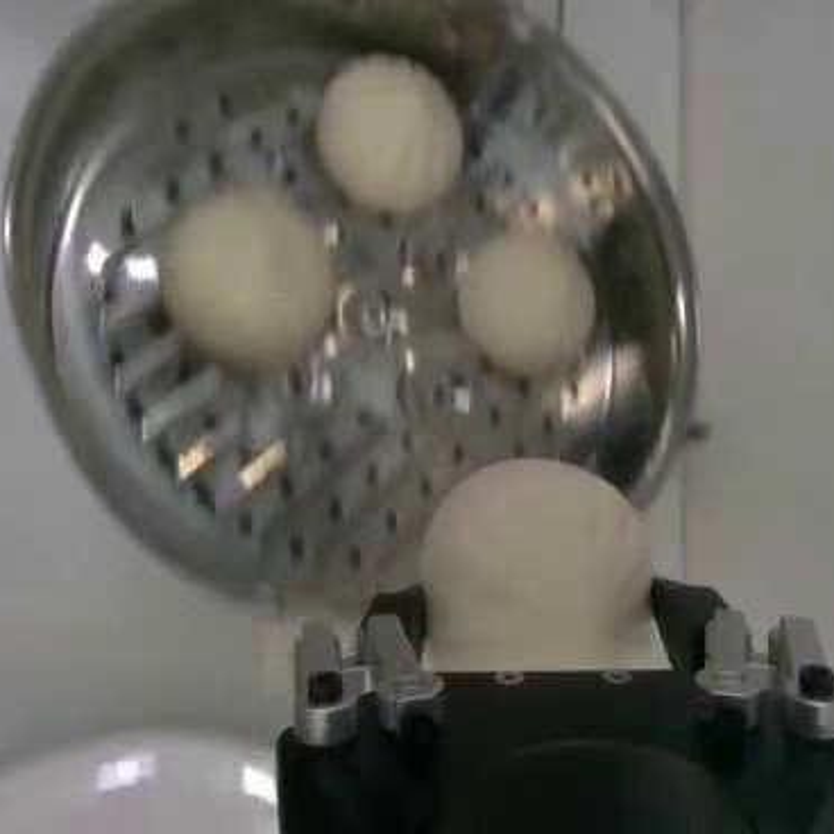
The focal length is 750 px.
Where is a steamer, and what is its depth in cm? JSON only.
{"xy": [98, 479], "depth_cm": 29.8}
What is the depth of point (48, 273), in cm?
29.0
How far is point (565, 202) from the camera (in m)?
0.413
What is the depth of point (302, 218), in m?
0.330
